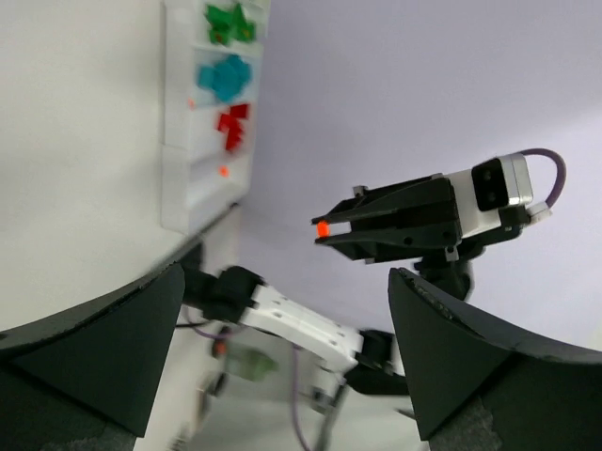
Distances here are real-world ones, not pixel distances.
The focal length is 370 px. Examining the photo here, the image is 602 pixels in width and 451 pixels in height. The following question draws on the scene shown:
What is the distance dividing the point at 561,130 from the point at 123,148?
2.381ft

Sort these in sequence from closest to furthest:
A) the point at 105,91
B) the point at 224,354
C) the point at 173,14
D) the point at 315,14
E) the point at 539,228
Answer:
the point at 105,91 → the point at 173,14 → the point at 315,14 → the point at 539,228 → the point at 224,354

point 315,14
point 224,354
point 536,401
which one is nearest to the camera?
point 536,401

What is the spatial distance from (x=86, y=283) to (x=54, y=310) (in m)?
0.04

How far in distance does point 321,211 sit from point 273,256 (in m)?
0.17

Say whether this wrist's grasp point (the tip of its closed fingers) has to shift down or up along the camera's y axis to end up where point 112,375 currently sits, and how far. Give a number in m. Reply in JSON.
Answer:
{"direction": "down", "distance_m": 0.020}

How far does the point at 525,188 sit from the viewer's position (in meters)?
0.28

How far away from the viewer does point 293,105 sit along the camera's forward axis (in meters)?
0.77

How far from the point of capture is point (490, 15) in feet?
2.05

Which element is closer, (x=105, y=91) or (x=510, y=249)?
(x=105, y=91)

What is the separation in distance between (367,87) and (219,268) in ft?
1.55

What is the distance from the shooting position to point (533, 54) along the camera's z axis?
2.069 ft

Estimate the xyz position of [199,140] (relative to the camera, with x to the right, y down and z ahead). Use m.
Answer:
(-0.155, -0.136, 0.572)

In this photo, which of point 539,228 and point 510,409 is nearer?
point 510,409

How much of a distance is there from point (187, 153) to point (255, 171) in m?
0.34

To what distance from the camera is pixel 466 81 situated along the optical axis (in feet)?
2.21

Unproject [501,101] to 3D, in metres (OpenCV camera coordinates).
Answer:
(0.371, -0.232, 0.670)

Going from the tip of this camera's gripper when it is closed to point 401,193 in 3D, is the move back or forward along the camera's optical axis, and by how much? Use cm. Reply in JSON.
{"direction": "forward", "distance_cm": 16.4}

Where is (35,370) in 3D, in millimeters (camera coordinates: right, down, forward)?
(-48, 26, 66)

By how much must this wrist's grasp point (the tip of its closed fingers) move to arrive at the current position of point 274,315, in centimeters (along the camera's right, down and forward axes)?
(-3.3, 11.7, 41.7)

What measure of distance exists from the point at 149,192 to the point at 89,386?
43.3cm

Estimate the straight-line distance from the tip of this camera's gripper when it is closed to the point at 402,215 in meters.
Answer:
0.20

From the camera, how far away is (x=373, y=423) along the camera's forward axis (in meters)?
0.88

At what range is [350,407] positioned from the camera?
2.885 ft

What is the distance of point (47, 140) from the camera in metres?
0.32

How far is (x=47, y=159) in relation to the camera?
1.066ft

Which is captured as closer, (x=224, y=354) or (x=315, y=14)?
(x=315, y=14)
